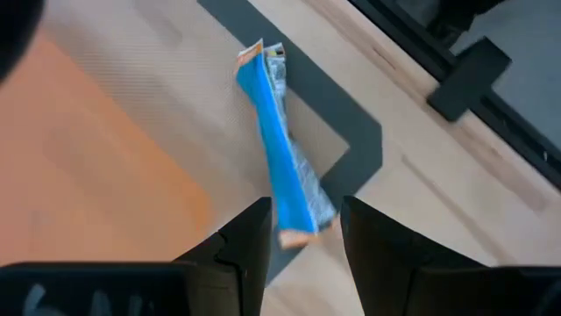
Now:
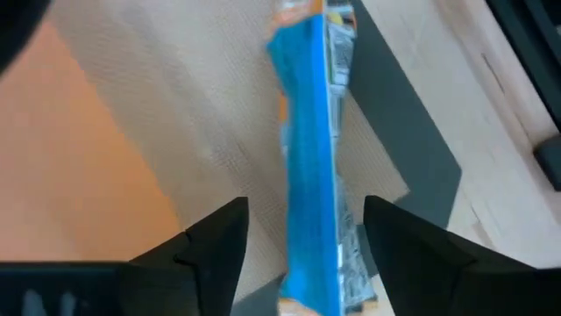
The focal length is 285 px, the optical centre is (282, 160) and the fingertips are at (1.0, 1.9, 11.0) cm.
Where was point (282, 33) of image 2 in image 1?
[242, 69]
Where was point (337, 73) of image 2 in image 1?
[275, 83]
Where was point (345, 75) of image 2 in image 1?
[283, 83]
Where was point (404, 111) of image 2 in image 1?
[331, 95]
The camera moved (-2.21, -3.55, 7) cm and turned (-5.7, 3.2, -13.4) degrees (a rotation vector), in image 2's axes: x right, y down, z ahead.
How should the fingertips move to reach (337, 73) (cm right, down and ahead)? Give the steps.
Match in image 1: (275, 83)
Lens distortion: small
Without the rotation = (275, 83) rotated by (5.7, -3.2, 13.4) degrees = (281, 50)
Disparity in x = 281 - 337 = -56 px
Pixels from centre = 281 - 282 = -1 px
Depth = (focal length * move right - pixels from centre * move ahead) / disparity = (285 * (-2.21) - (-1) * 7) / (-56) = (-629.85 - (-7)) / (-56) = -622.85 / (-56) = 11.1 cm
Right of the camera = (x - centre x) * depth / focal length = (337 - 282) * 11.1 / 285 = 2.1 cm
Down from the camera = (y - centre y) * depth / focal length = (73 - 160) * 11.1 / 285 = -3.4 cm
Offset = (right, down, depth) - fingertips = (2.1, -3.4, 11.1) - (1.0, 1.9, 11.0) = (1.1, -5.3, 0.1) cm
Between the fingers? no
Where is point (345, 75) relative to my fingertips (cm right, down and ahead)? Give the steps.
Match in image 1: (283, 83)
Lens distortion: small
Without the rotation = (283, 83) rotated by (5.7, -3.2, 13.4) degrees = (289, 52)
Disparity in x = 289 - 345 = -56 px
Pixels from centre = 289 - 282 = 7 px
Depth = (focal length * move right - pixels from centre * move ahead) / disparity = (285 * (-2.21) - 7 * 7) / (-56) = (-629.85 - 49) / (-56) = -678.85 / (-56) = 12.1 cm
Right of the camera = (x - centre x) * depth / focal length = (345 - 282) * 12.1 / 285 = 2.7 cm
Down from the camera = (y - centre y) * depth / focal length = (75 - 160) * 12.1 / 285 = -3.6 cm
Offset = (right, down, depth) - fingertips = (2.7, -3.6, 12.1) - (1.0, 1.9, 11.0) = (1.7, -5.5, 1.1) cm
Between the fingers? no
